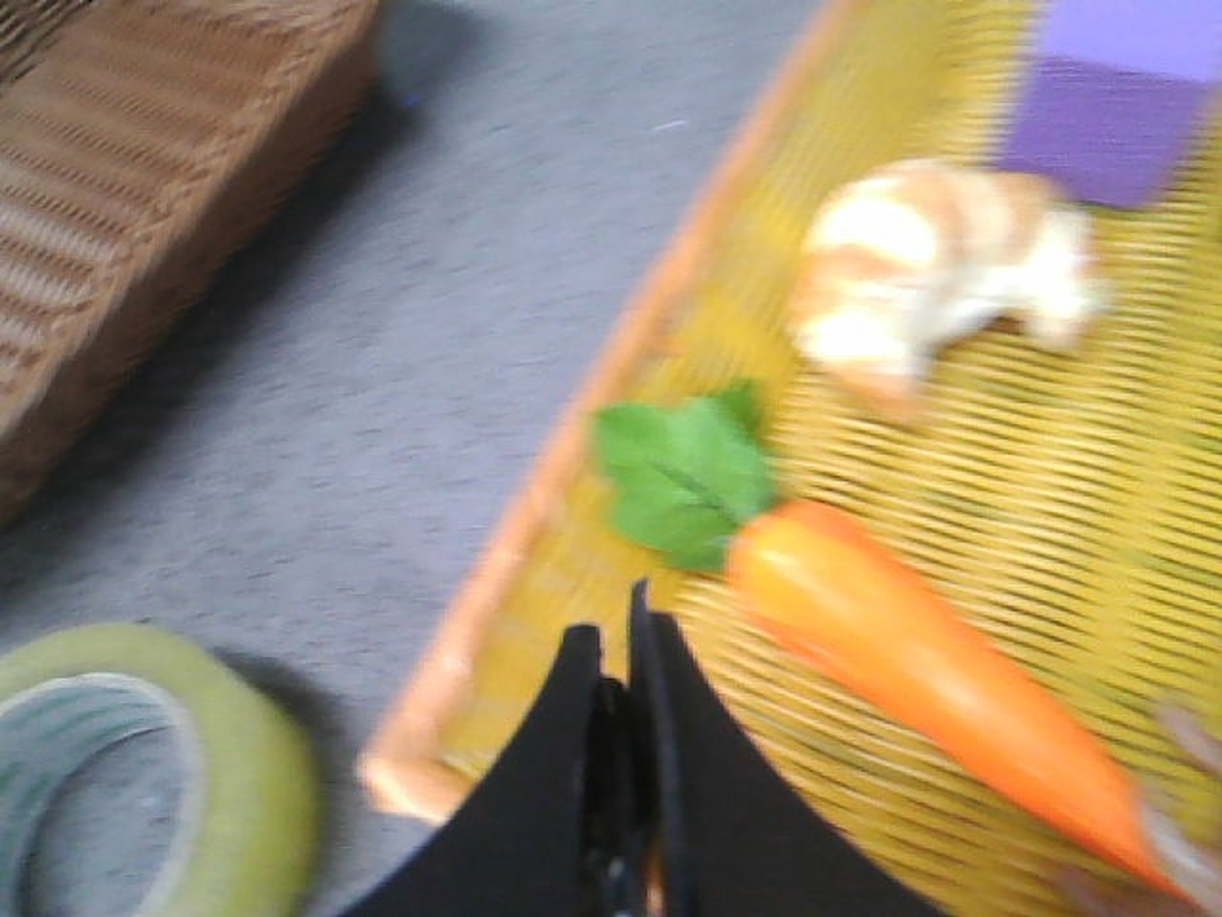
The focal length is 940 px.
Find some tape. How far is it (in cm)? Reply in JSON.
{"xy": [83, 688], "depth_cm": 27.0}
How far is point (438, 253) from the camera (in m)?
0.400
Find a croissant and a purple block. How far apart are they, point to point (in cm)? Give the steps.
Croissant: at (923, 249), depth: about 30.3 cm
Purple block: at (1127, 71), depth: about 30.6 cm
Gap in the image plane: about 8.8 cm
Depth gap = 30.6 - 30.3 = 0.3 cm
Straight-line distance = sqrt(gap in the image plane^2 + depth gap^2) = sqrt(8.8^2 + 0.3^2) = 8.8 cm
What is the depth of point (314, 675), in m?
0.311
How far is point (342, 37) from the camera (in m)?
0.368
